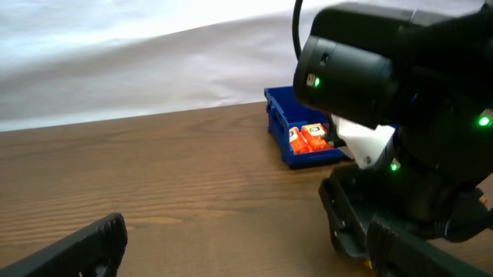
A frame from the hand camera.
**Question:** How close are the fingertips to the orange candies @ column 308, row 138, distance-wise? (in cm) No need to be exact. Just the number.
**Answer:** 33

